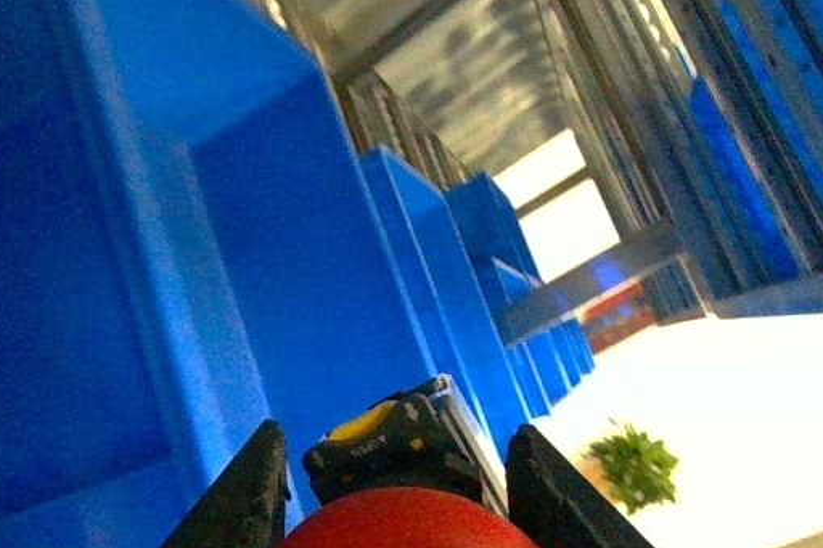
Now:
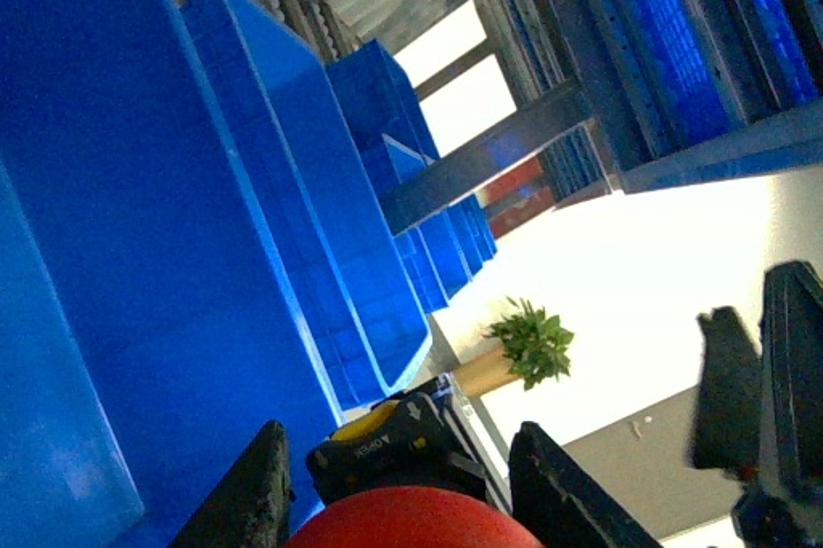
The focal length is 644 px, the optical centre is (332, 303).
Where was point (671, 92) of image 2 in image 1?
[758, 235]
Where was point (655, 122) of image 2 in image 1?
[742, 260]
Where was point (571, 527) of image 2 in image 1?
on the gripper
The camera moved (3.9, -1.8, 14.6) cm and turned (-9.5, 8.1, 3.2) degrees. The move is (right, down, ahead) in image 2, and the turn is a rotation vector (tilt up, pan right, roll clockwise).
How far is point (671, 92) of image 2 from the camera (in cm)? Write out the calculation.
In image 1: (758, 235)
Lens distortion: small
With the camera's turn undone = (758, 235) rotated by (9.5, -8.1, -3.2) degrees = (642, 113)
Parallax in x = 642 - 671 = -29 px
Pixels from centre = 642 - 332 = 310 px
Depth = (focal length × move right - pixels from centre × move ahead) / parallax = (644 × 3.9 - 310 × 14.6) / (-29) = (2511.6 - 4526) / (-29) = -2014.4 / (-29) = 69.5 cm
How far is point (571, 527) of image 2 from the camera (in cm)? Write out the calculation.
In image 1: it moves with the camera, so can't triangulate
Depth ≈ 7.7 cm
